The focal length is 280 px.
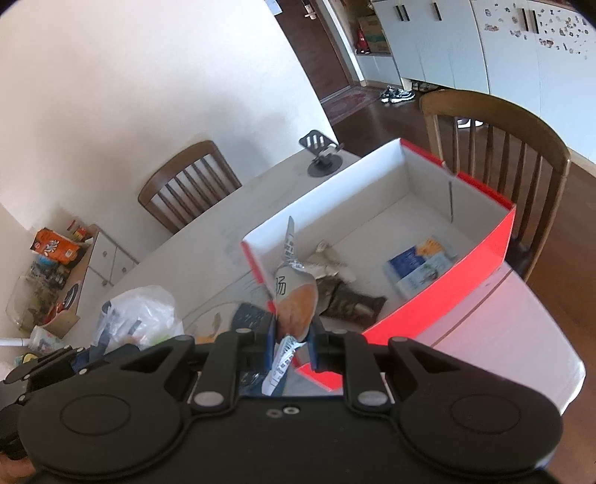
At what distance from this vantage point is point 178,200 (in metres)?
1.250

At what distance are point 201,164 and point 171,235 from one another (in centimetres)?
41.9

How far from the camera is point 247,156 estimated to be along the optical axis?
1288 mm

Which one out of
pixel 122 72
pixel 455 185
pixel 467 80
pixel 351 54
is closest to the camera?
pixel 455 185

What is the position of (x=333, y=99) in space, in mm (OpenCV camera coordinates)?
(444, -1679, 2666)

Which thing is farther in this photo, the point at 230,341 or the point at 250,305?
the point at 250,305

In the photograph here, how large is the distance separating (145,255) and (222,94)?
3.023 feet

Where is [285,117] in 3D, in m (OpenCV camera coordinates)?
(-0.033, -0.667, 1.238)

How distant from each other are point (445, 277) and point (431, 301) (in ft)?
0.104

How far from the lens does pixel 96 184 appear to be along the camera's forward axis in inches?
40.96

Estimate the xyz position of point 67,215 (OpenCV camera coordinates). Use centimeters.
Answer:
(-112.0, -19.7, 103.8)

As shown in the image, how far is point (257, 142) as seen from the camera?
1.267 meters

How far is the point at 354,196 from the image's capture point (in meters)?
0.396

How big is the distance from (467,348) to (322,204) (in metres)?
0.269

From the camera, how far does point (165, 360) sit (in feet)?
0.240

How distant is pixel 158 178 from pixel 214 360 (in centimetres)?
126.0

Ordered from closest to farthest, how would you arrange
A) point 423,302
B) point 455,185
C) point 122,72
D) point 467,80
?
point 423,302
point 455,185
point 122,72
point 467,80

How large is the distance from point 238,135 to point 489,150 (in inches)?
41.36

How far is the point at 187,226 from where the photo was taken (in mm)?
699

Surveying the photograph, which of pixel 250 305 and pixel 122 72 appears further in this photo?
pixel 122 72

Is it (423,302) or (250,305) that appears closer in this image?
(423,302)

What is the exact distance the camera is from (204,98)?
104.1 cm

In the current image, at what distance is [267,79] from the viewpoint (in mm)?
1091
